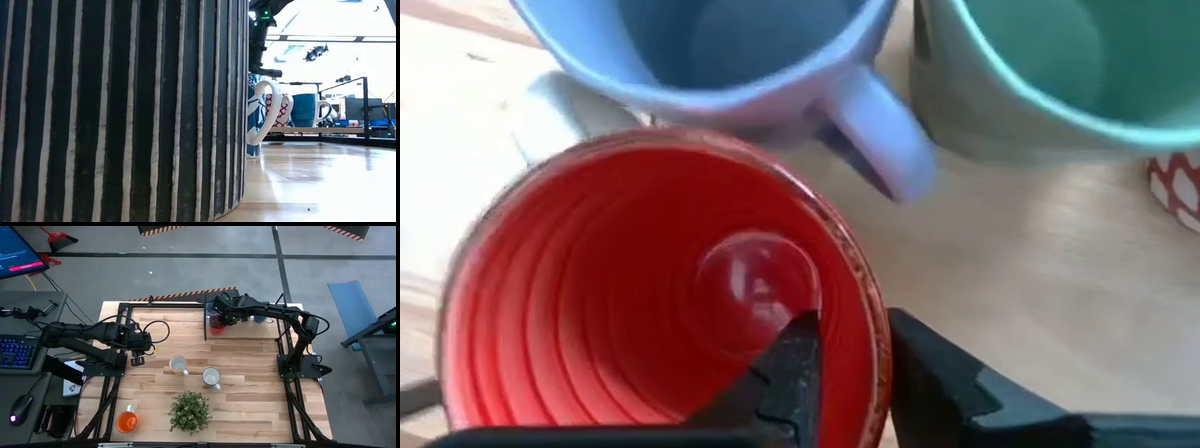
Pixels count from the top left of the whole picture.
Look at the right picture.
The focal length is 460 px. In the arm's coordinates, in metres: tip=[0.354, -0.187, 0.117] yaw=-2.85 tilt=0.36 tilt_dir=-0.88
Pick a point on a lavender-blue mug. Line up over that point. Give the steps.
Lavender-blue mug: at (703, 51)
Where the gripper would land: (864, 291)
Offset right in the picture ≈ -0.065 m
Offset up in the picture ≈ 0.097 m
Picture right, in the arm's axes = (cos(yaw), sin(yaw)) = (cos(-2.85), sin(-2.85)) = (-0.958, -0.287)
Picture up, in the arm's axes = (-sin(yaw), cos(yaw)) = (0.287, -0.958)
Move = offset right × picture right + offset up × picture up = -0.065 × (-0.958, -0.287) + 0.097 × (0.287, -0.958) = (0.090, -0.074) m
New position = tip + move = (0.354, -0.187) + (0.090, -0.074) = (0.444, -0.261) m
Distance to move = √(0.090² + (-0.074)²) = 0.117 m
Lined up already (within 0.02 m)? 0.117 ≥ 0.02, so no
